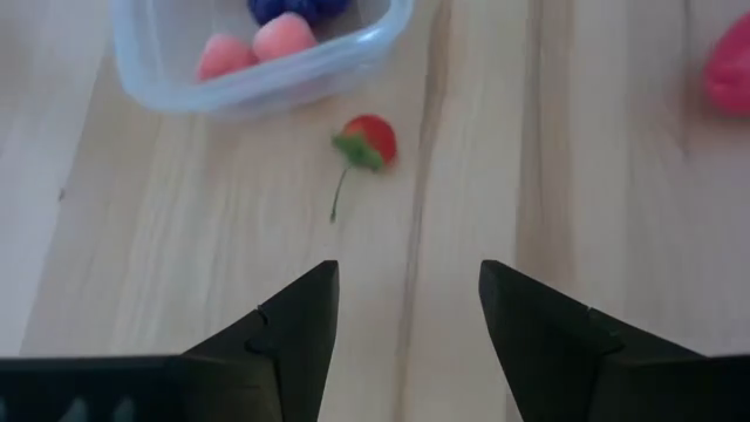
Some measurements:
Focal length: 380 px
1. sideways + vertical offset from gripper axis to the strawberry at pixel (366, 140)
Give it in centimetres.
left 1.6 centimetres and up 2.9 centimetres
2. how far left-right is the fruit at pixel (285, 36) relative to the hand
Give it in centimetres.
left 5.2 centimetres
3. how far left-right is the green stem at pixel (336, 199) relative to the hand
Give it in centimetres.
left 3.0 centimetres
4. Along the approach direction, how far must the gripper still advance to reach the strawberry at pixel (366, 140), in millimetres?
70 millimetres
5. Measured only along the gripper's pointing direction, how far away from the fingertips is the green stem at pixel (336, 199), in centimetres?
7.5 centimetres
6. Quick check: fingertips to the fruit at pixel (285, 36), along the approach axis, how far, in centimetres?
9.1 centimetres
